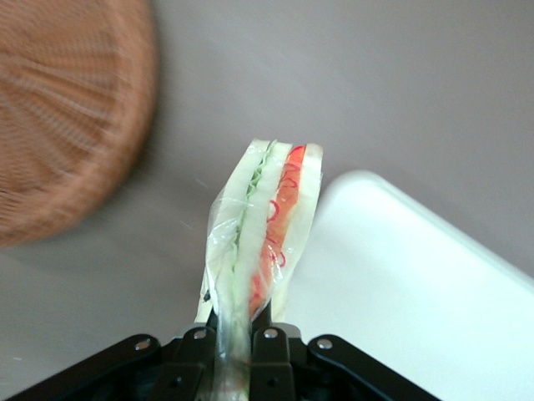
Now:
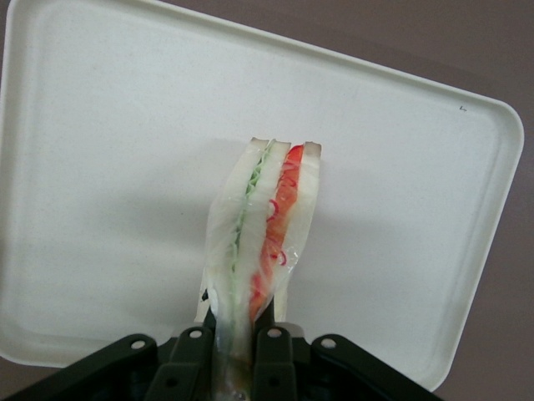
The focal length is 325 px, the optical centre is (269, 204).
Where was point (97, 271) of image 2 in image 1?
hidden
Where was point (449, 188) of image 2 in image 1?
out of view
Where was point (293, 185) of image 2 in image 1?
moved
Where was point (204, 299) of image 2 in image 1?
on the gripper
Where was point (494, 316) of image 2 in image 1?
out of view
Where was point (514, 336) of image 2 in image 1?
out of view
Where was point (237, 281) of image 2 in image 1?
moved
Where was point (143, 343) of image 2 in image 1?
on the gripper
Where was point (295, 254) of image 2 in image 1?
moved
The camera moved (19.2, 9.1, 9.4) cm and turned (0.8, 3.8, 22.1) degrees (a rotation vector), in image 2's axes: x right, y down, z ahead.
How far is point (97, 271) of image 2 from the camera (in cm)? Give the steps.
Match in image 1: hidden, so can't triangulate
Depth by eye ≈ 24.2 cm
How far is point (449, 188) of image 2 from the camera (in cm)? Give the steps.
Match in image 1: out of view, so can't triangulate
Depth by eye ≈ 27.2 cm
